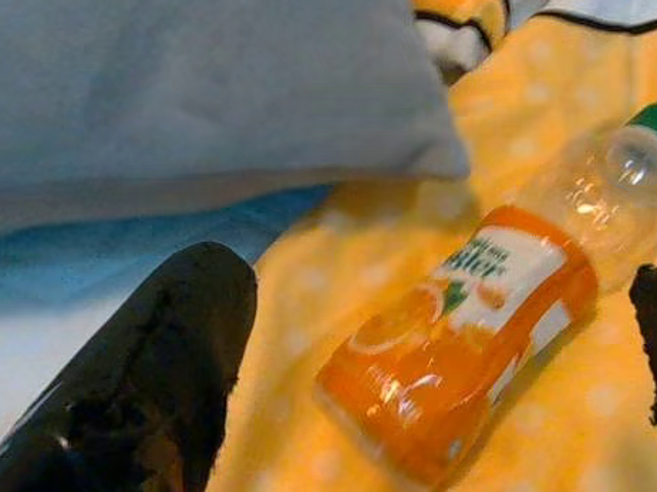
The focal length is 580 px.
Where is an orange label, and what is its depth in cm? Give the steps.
Pixel: (420, 378)
Edge pixels: (367, 442), (552, 224)
Span in pixels = sqrt((552 - 367)^2 + (442 - 224)^2) = 286 px
Actual span ≈ 10.0 cm
Depth = focal length * actual span / span in pixels = 580 * 10.0 / 286 = 20.3 cm
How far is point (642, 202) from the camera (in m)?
0.246
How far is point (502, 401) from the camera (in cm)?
21.1
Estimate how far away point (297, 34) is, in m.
0.203
